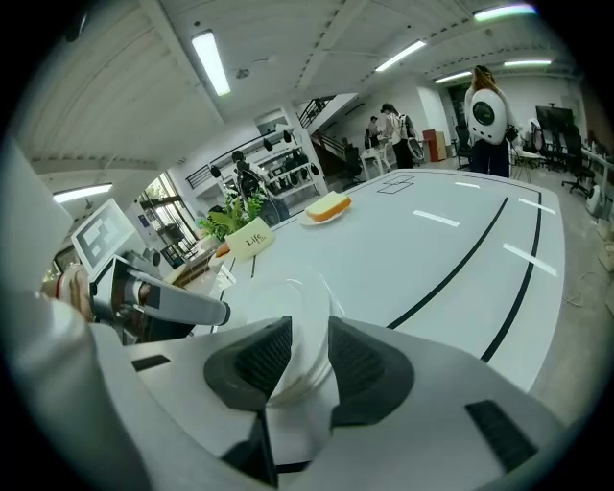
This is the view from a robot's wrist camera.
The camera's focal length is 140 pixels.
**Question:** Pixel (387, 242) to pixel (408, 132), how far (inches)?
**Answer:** around 133.7 in

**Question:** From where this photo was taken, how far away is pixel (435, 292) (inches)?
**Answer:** around 4.4 in

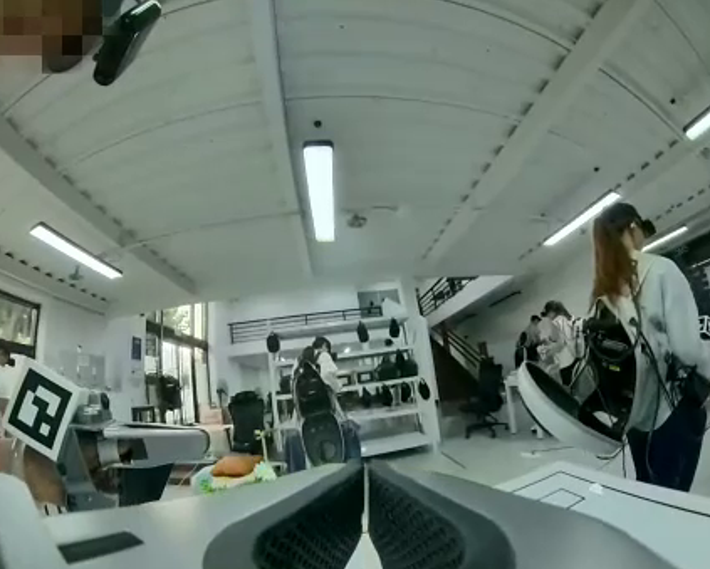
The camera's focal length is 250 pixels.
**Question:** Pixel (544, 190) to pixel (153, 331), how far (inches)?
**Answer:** around 316.5 in

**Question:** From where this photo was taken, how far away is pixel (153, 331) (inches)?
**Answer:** around 208.6 in

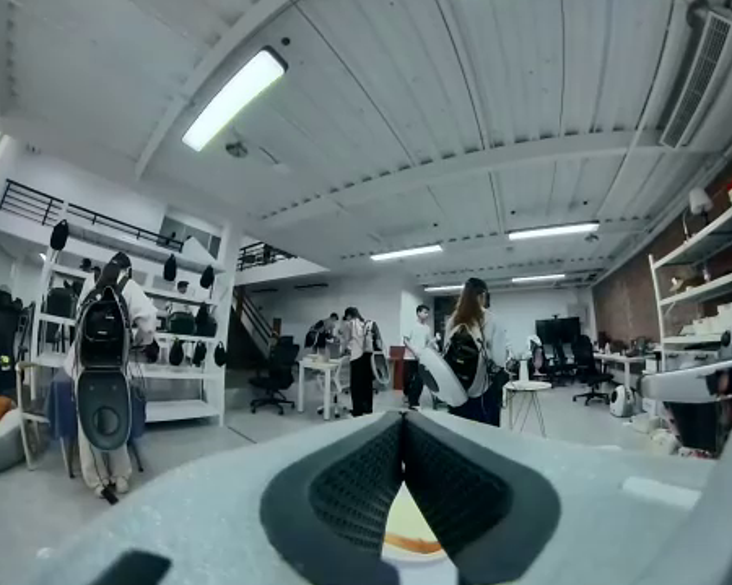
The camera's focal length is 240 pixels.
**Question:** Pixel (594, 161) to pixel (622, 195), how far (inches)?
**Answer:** around 40.5 in

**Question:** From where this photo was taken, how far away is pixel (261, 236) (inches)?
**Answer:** around 157.9 in

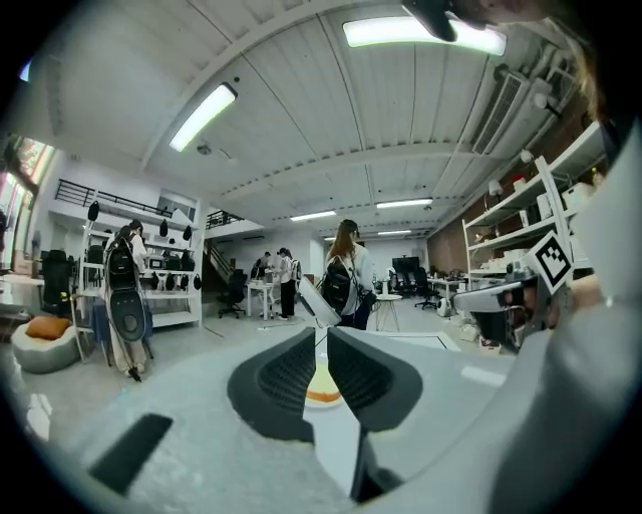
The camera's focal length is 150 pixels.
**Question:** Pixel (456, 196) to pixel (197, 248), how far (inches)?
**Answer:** around 247.8 in

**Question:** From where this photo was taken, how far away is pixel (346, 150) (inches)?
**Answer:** around 81.7 in

